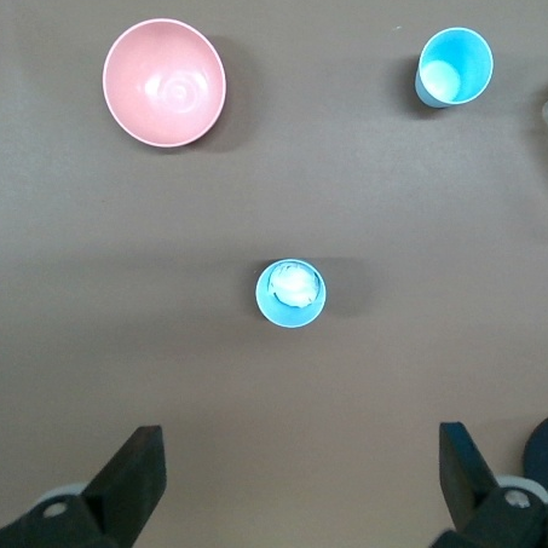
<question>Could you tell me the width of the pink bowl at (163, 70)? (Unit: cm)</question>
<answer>Best guess: 13.4cm.</answer>
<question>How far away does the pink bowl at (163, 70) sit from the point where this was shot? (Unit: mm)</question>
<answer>Depth: 544mm.</answer>
